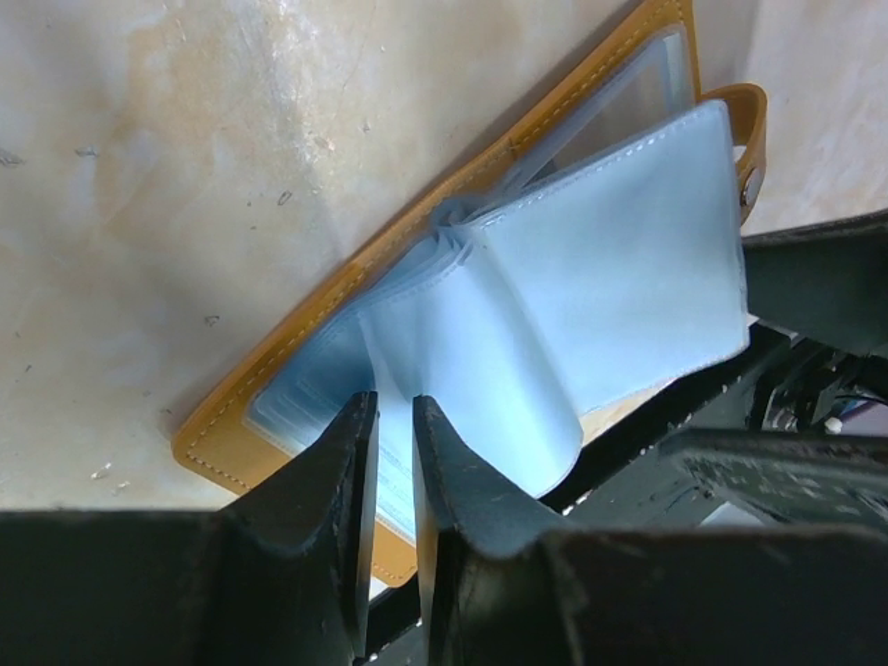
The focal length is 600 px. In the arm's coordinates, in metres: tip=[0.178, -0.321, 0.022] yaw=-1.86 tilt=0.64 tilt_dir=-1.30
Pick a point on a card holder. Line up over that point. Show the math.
Card holder: at (222, 447)
Going straight down, the gripper lands at: (388, 408)
Gap right in the picture ≈ -0.040 m
Gap up in the picture ≈ 0.000 m
Picture right, in the arm's axes = (cos(yaw), sin(yaw)) = (cos(-1.86), sin(-1.86)) = (-0.285, -0.958)
Picture up, in the arm's axes = (-sin(yaw), cos(yaw)) = (0.958, -0.285)
Move = gap right × picture right + gap up × picture up = -0.040 × (-0.285, -0.958) + 0.000 × (0.958, -0.285) = (0.011, 0.038) m
Goal = tip + move = (0.178, -0.321) + (0.011, 0.038) = (0.189, -0.283) m
Length of the move = √(0.011² + 0.038²) = 0.040 m
Already lined up (within 0.02 m)? 0.040 ≥ 0.02, so no
